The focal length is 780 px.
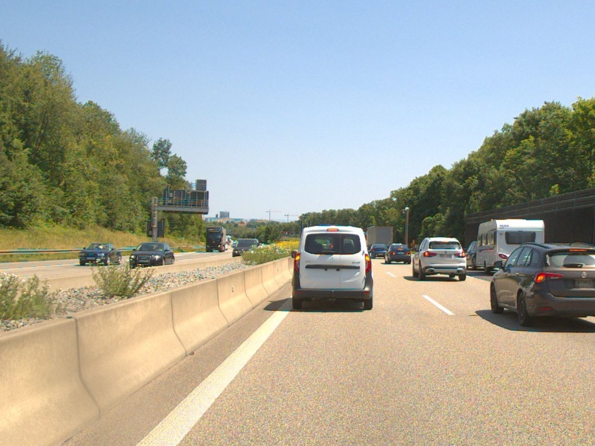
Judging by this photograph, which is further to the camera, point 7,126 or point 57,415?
point 7,126

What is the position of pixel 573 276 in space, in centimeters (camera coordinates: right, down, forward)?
(460, 85, 1262)

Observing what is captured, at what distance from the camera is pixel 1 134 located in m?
78.8

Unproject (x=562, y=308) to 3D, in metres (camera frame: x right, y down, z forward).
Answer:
(4.43, 1.36, 12.67)

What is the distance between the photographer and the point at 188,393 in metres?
7.60

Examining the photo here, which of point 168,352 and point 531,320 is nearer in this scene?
point 168,352

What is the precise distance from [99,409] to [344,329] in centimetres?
680

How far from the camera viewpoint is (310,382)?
814 centimetres

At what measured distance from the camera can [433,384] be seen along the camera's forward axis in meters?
7.99

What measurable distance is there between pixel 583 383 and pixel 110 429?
15.9 feet

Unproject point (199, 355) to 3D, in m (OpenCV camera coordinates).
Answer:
(-1.23, 1.60, 9.93)

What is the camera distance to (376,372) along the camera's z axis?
8710mm

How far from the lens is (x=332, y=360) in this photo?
9527mm

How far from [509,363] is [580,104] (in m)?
62.4

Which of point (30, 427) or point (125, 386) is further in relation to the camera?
point (125, 386)

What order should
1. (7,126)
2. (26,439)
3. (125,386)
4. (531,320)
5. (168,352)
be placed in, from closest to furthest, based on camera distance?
(26,439) → (125,386) → (168,352) → (531,320) → (7,126)

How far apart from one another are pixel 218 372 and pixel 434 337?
168 inches

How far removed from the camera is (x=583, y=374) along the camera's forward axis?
8.53 meters

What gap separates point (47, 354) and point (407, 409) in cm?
302

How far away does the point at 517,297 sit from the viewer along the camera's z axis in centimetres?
1468

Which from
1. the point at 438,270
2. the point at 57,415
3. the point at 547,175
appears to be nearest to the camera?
the point at 57,415

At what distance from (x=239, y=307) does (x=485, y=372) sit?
7.38 m

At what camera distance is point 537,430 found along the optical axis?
6049 millimetres
